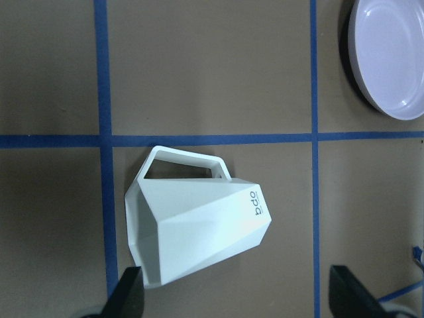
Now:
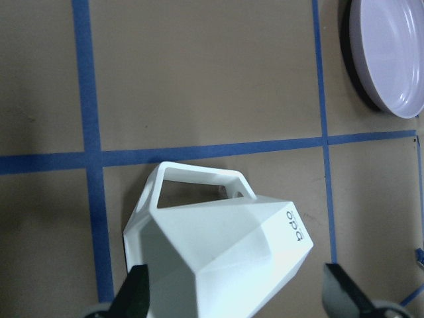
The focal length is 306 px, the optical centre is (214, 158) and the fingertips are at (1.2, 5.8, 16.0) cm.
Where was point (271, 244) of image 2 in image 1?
[230, 213]
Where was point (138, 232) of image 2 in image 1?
[135, 197]
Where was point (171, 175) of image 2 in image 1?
[162, 156]
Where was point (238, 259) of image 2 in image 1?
[195, 219]
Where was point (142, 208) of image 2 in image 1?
[136, 178]
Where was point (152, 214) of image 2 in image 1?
[139, 182]
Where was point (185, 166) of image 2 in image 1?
[173, 150]
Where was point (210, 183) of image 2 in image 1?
[197, 165]
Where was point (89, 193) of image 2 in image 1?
[101, 165]
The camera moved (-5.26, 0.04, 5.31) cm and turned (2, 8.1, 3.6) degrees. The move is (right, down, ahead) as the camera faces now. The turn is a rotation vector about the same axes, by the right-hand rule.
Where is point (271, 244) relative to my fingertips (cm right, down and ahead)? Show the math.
Match in image 1: (230, 213)
Lens distortion: small
With the camera's turn undone = (230, 213) rotated by (-2, -8.1, -3.6) degrees = (190, 224)
Parallax in x = 190 - 271 = -81 px
Pixels from centre = 190 - 214 = -24 px
Depth = (focal length * move right - pixels from centre * move ahead) / parallax = (306 * (-5.26) - (-24) * 5.31) / (-81) = (-1609.56 - (-127.44)) / (-81) = -1482.12 / (-81) = 18.3 cm
Right of the camera = (x - centre x) * depth / focal length = (271 - 214) * 18.3 / 306 = 3.4 cm
Down from the camera = (y - centre y) * depth / focal length = (244 - 158) * 18.3 / 306 = 5.1 cm
From the fingertips = (right, down, depth) - fingertips = (3.4, 5.1, 18.3) - (1.2, 5.8, 16.0) = (2.2, -0.7, 2.3) cm
Between the fingers? no
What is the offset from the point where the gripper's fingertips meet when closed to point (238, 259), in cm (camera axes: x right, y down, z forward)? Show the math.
Match in image 1: (195, 219)
Lens distortion: small
With the camera's turn undone = (195, 219) rotated by (-2, -8.1, -3.6) degrees = (155, 234)
Parallax in x = 155 - 238 = -83 px
Pixels from centre = 155 - 214 = -59 px
Depth = (focal length * move right - pixels from centre * move ahead) / parallax = (306 * (-5.26) - (-59) * 5.31) / (-83) = (-1609.56 - (-313.29)) / (-83) = -1296.27 / (-83) = 15.6 cm
Right of the camera = (x - centre x) * depth / focal length = (238 - 214) * 15.6 / 306 = 1.2 cm
Down from the camera = (y - centre y) * depth / focal length = (259 - 158) * 15.6 / 306 = 5.1 cm
From the fingertips = (right, down, depth) - fingertips = (1.2, 5.1, 15.6) - (1.2, 5.8, 16.0) = (0.0, -0.7, -0.4) cm
Between the fingers? yes
